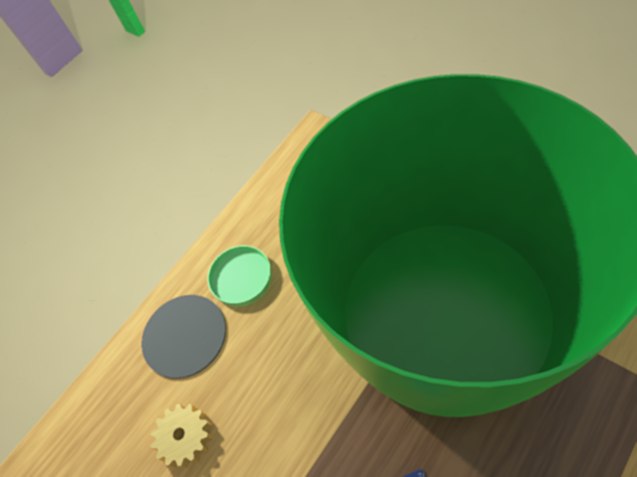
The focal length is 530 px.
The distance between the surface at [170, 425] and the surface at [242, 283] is 0.17 metres.
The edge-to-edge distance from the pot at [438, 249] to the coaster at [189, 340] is 0.13 metres.
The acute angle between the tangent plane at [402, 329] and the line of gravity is 90 deg.
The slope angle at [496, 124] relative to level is 86 deg.
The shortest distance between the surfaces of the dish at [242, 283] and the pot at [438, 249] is 0.08 metres.
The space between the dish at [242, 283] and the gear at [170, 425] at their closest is 0.11 metres.
